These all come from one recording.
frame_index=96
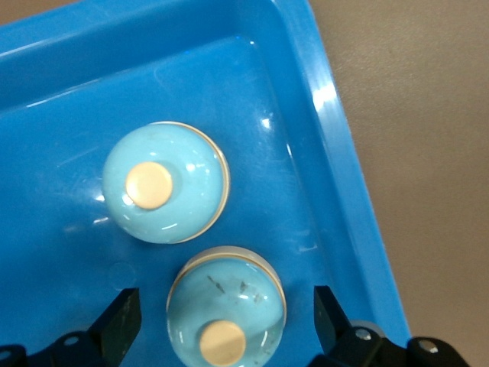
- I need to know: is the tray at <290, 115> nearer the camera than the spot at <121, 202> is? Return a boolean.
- false
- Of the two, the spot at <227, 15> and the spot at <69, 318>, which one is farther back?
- the spot at <69, 318>
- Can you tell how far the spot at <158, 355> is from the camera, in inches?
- 6.9 inches
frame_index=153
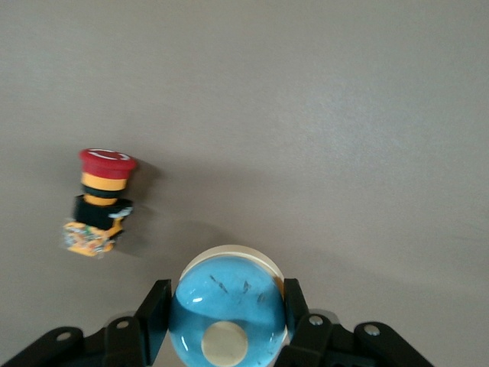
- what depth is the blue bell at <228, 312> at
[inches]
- 5.1 inches
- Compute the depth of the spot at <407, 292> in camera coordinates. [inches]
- 9.4 inches
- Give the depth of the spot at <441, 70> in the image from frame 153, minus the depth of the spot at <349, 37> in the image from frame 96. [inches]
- 2.0 inches
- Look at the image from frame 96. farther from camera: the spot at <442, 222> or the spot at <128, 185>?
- the spot at <442, 222>
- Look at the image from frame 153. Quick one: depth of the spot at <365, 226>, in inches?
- 9.2 inches
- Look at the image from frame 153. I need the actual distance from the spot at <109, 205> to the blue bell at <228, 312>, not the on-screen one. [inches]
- 5.3 inches
